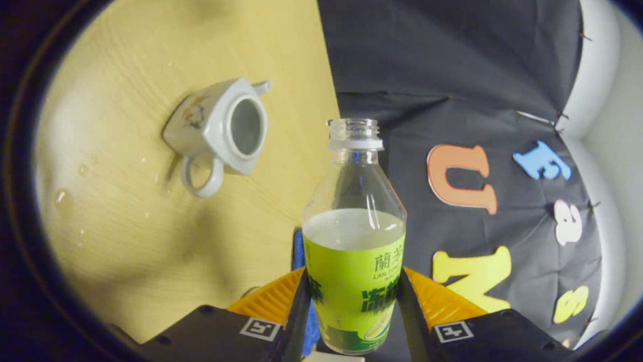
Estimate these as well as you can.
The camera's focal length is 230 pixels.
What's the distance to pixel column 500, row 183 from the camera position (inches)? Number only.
27.2
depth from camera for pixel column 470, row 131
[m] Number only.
0.828
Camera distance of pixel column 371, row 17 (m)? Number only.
0.620
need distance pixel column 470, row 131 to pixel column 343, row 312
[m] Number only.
1.044
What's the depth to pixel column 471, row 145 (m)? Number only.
0.794
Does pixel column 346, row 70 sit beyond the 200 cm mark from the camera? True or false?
False
